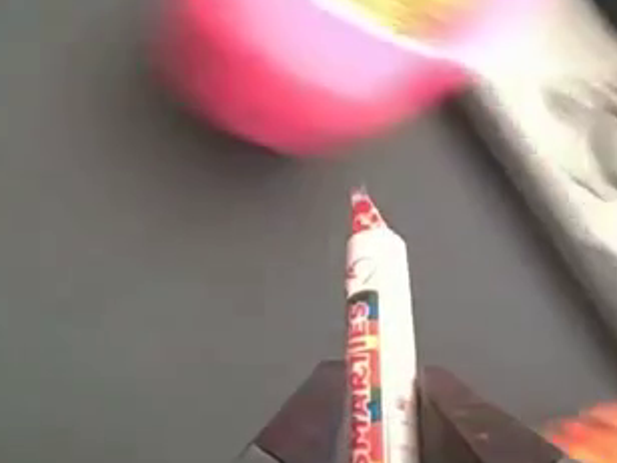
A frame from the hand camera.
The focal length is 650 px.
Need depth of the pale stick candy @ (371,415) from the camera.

Roughly 9.7 cm.

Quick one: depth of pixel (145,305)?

Roughly 27.4 cm.

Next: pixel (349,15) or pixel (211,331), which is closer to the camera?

Pixel (349,15).

